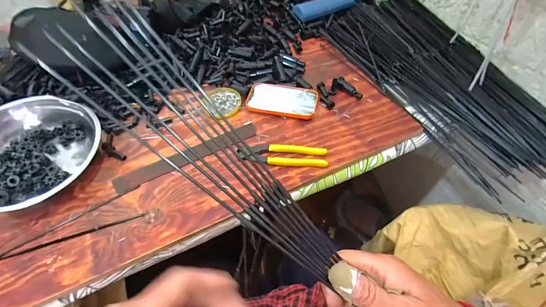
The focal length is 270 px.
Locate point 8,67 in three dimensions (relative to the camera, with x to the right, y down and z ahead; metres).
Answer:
(-0.659, -0.216, 0.665)

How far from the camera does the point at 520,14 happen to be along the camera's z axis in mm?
499

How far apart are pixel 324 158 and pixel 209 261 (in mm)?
325

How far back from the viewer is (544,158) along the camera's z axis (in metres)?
0.478

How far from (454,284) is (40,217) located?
2.799 feet

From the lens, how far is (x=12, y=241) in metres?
0.423

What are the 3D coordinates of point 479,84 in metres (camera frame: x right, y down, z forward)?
(0.420, -0.140, 0.541)

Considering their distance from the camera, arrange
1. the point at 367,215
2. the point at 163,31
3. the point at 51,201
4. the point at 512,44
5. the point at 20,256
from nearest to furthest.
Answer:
the point at 20,256 < the point at 51,201 < the point at 512,44 < the point at 163,31 < the point at 367,215

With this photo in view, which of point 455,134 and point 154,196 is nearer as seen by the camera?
point 154,196

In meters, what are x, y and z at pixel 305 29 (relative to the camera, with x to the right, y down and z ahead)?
(0.088, -0.334, 0.720)

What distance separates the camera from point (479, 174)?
1.630ft

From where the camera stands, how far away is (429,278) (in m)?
0.661

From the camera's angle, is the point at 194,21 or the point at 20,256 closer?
the point at 20,256

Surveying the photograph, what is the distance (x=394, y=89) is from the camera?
60.0cm

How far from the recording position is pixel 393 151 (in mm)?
527

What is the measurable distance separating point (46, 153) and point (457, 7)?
2.979ft

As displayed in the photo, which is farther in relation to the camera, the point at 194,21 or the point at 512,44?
the point at 194,21

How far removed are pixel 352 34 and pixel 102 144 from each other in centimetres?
63.0

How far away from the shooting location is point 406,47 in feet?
2.068

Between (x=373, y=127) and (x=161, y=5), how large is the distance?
1.915ft

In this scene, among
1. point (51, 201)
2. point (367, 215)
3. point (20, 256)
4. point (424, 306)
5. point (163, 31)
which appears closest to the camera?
point (424, 306)

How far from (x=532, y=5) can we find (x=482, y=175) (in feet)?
1.035

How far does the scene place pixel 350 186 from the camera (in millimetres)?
1281
